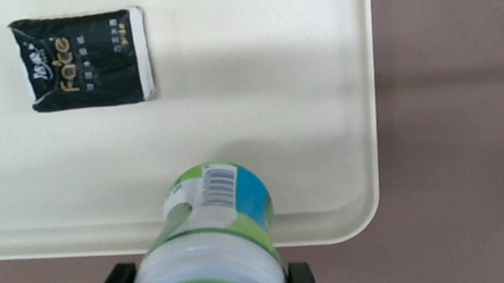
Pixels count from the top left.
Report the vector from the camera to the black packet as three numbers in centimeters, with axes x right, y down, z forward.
(-8.8, -3.8, 24.9)
